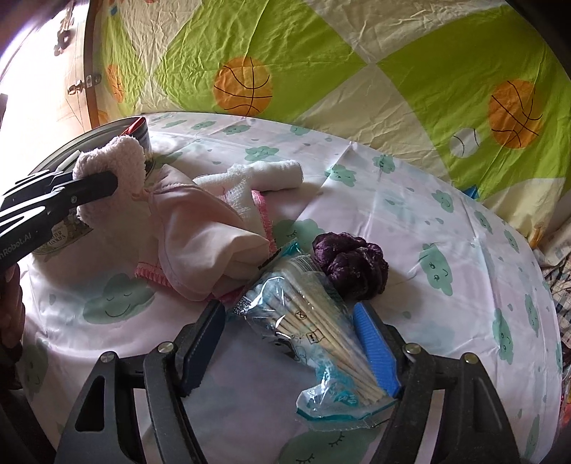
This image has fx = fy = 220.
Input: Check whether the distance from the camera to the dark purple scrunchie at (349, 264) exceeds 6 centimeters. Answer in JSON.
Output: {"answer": true}
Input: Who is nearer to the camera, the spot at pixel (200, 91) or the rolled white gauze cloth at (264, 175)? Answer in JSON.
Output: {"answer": "rolled white gauze cloth at (264, 175)"}
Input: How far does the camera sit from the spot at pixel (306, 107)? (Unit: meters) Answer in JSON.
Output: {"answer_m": 0.369}
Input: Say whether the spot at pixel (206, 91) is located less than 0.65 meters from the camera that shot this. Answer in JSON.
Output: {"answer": true}
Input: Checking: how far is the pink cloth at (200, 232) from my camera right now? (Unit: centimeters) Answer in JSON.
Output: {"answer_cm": 12.1}
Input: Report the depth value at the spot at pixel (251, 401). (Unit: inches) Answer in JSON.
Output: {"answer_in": 3.9}
